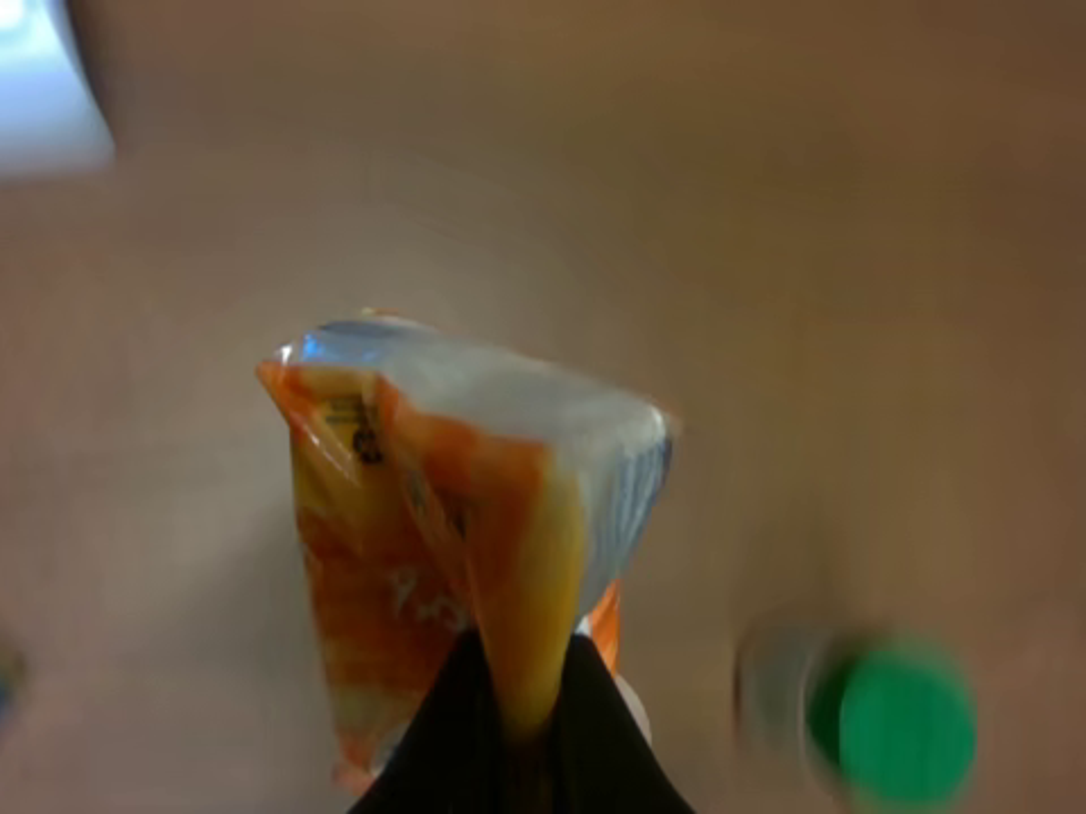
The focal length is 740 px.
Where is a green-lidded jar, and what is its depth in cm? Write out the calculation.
Pixel: (851, 697)
Edge pixels: (737, 705), (973, 733)
Apparent size = √((973 - 737)² + (733 - 705)²) = 238 px
Physical size ≈ 10.1 cm
Distance from the camera = focal length · physical size / apparent size = 740 · 10.1 / 238 = 31.4 cm
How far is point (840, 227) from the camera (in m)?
0.402
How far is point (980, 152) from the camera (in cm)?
43.0
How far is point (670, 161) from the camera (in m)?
0.383
